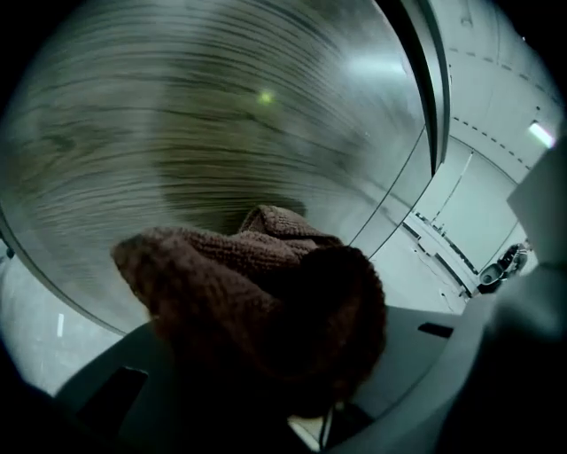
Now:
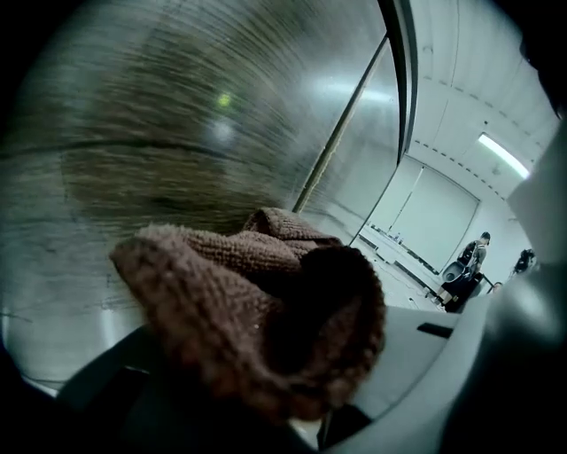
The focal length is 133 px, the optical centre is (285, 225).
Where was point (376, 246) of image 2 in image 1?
[419, 236]
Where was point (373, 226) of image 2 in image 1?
[418, 214]
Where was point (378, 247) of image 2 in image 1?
[421, 237]
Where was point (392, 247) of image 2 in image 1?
[434, 239]
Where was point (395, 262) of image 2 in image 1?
[436, 255]
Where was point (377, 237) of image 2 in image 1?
[421, 226]
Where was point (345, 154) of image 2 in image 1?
[385, 204]
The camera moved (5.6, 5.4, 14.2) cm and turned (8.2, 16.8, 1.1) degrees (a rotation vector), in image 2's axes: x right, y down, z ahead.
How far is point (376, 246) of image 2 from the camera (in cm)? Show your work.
Match in image 1: (419, 236)
Lens distortion: too large to triangulate
Depth by eye ≈ 280.1 cm
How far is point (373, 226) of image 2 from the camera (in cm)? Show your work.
Match in image 1: (418, 214)
Lens distortion: too large to triangulate
Depth by eye ≈ 298.6 cm
